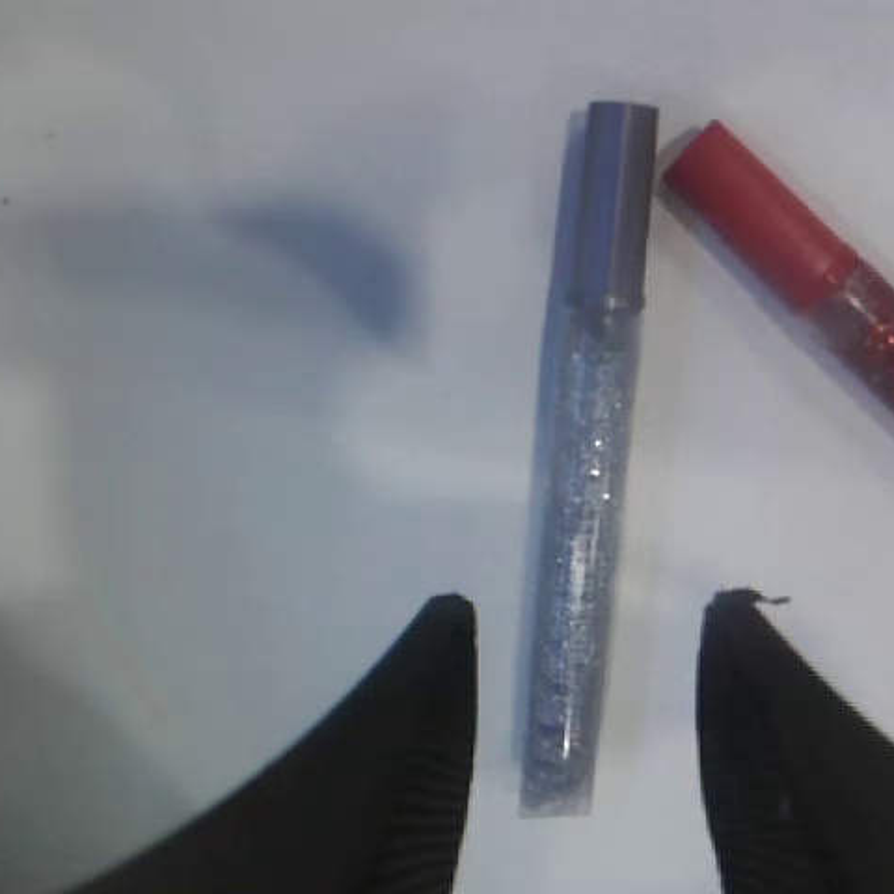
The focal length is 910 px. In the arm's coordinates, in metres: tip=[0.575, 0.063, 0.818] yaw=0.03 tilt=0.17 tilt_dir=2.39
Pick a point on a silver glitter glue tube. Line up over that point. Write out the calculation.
Silver glitter glue tube: pixel (587, 468)
Spot straight below the gripper: (615, 530)
Offset right in the picture ≈ -0.005 m
Offset up in the picture ≈ 0.012 m
Picture right, in the arm's axes = (cos(yaw), sin(yaw)) = (cos(0.03), sin(0.03)) = (1.000, 0.030)
Picture up, in the arm's axes = (-sin(yaw), cos(yaw)) = (-0.030, 1.000)
Move = offset right * picture right + offset up * picture up = -0.005 * (1.000, 0.030) + 0.012 * (-0.030, 1.000) = (-0.005, 0.012) m
Goal = tip + move = (0.575, 0.063) + (-0.005, 0.012) = (0.570, 0.075) m
Length of the move = sqrt((-0.005)^2 + 0.012^2) = 0.013 m
Lined up to begin with (within 0.02 m)? 0.013 < 0.02, so yes
